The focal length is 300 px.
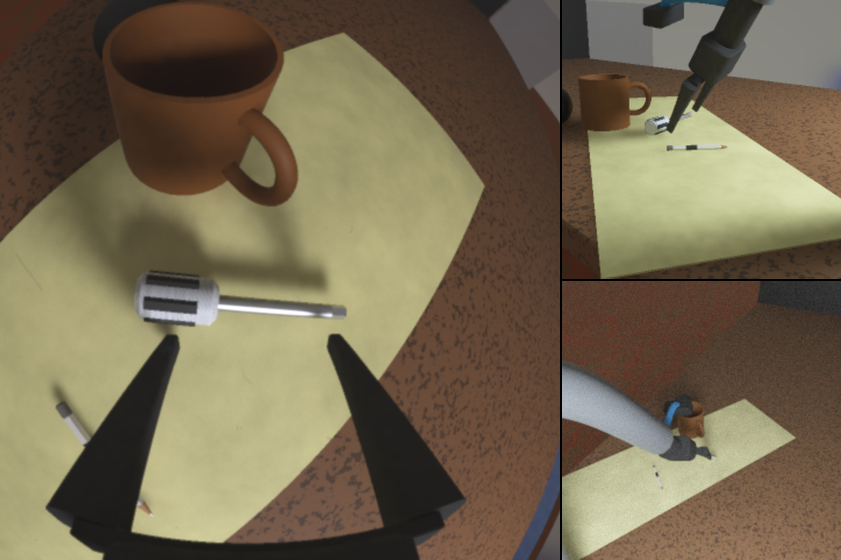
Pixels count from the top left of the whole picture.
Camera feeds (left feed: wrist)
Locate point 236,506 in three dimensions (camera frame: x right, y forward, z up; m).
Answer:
(-0.023, 0.143, -0.138)

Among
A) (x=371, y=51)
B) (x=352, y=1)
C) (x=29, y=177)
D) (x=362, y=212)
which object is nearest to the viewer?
(x=29, y=177)

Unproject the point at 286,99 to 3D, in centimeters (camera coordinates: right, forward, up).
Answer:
(0.8, 19.8, 13.7)

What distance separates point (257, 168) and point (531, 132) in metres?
0.634

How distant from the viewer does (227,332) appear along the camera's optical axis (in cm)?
15.9

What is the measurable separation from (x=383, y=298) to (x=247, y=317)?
0.095 m

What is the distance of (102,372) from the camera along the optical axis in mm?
133

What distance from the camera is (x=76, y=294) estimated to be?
13.4 cm

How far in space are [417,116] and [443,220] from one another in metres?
0.114

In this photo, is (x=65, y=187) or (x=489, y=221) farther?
(x=489, y=221)

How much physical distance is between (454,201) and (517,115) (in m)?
0.429

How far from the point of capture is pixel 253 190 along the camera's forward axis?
146mm

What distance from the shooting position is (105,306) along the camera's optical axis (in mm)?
139

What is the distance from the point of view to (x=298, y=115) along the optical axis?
0.199 metres

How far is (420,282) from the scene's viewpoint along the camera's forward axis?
0.691 feet

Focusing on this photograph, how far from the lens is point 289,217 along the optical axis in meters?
0.182

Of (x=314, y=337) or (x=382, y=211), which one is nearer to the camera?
(x=314, y=337)
